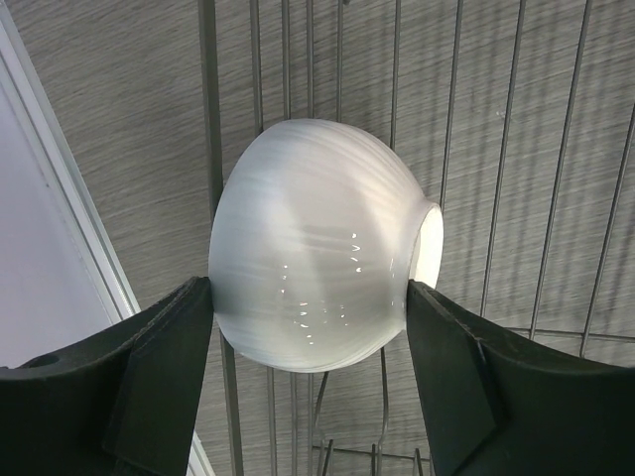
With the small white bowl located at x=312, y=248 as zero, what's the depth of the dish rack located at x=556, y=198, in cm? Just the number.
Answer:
9.6
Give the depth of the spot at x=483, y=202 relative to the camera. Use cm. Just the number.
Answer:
24.0
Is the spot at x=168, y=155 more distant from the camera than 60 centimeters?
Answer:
No.
